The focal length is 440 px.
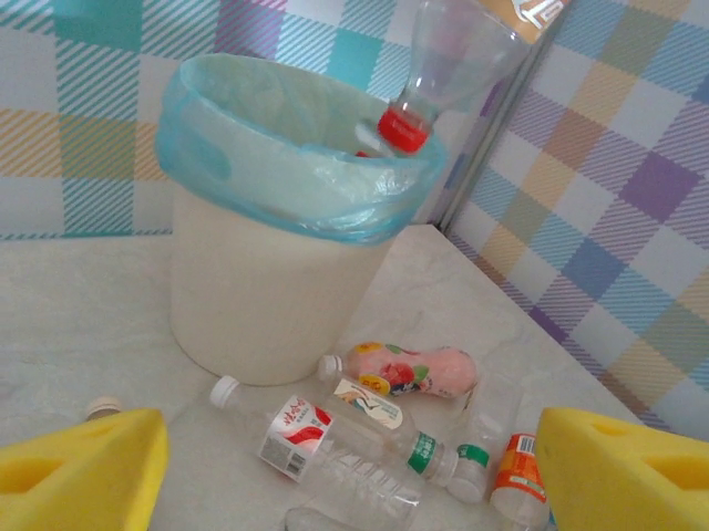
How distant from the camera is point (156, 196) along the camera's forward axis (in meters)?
0.66

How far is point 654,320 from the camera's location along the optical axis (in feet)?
2.38

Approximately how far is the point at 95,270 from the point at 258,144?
0.38 meters

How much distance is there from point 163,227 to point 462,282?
1.799 feet

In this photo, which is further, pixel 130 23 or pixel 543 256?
pixel 543 256

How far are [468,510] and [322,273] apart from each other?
0.30 m

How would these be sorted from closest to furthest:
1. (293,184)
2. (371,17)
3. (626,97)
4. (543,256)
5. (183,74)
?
(293,184)
(183,74)
(371,17)
(626,97)
(543,256)

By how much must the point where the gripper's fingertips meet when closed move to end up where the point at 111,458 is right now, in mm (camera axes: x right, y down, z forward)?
(-41, -3, -20)

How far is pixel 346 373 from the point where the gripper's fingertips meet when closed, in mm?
431

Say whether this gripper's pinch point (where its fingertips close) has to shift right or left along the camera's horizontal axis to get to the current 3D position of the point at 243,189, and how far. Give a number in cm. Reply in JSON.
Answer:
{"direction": "left", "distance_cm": 8.2}

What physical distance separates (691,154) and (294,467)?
2.422 ft

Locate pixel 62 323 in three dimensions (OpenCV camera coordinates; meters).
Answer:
(-0.323, 0.064, 0.487)

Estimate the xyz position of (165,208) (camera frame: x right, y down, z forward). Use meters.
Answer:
(-0.284, -0.091, 0.674)

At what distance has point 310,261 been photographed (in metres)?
0.38

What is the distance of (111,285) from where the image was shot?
21.79 inches

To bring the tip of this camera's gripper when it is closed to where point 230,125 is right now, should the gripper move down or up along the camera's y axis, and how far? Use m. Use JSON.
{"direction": "up", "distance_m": 0.140}

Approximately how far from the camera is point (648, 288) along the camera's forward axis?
0.73 meters

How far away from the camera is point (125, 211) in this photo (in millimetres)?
645

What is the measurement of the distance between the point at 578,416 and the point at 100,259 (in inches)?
24.80

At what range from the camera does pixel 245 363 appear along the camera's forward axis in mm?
476

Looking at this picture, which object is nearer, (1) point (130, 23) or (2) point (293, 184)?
(2) point (293, 184)

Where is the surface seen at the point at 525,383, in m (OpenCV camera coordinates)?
(0.274, 0.180, 0.669)

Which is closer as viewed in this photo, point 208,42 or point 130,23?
point 130,23

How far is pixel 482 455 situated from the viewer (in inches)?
18.74

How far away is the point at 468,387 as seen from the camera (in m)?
0.56

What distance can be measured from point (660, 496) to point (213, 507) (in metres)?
0.41

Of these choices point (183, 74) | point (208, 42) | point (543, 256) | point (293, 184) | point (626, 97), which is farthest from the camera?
point (543, 256)
